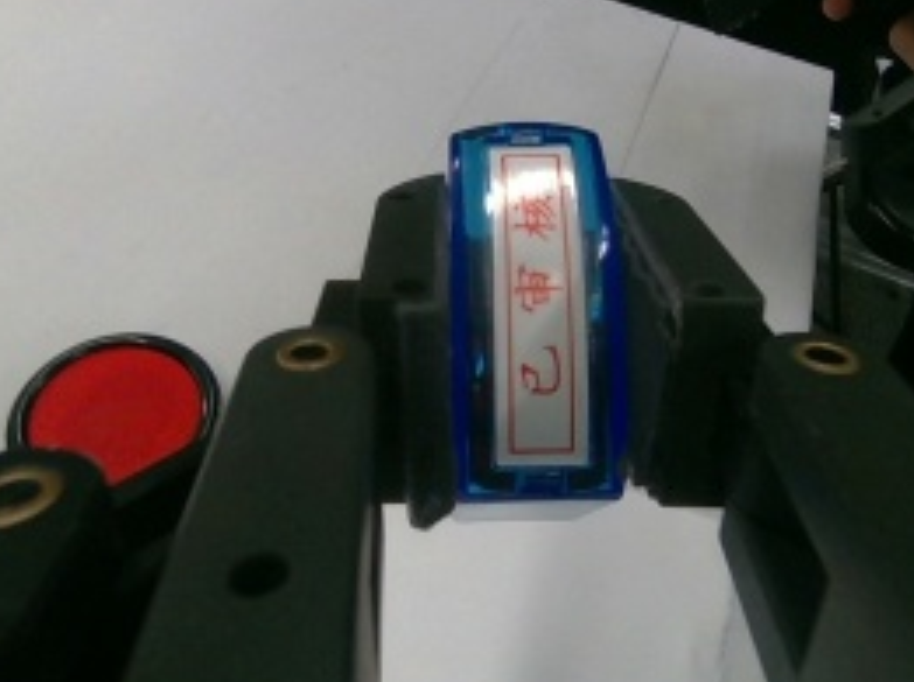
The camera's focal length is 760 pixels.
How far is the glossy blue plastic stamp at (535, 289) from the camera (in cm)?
10.8
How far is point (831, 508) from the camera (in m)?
0.062
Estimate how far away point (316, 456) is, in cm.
6.5
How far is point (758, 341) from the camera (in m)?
0.085
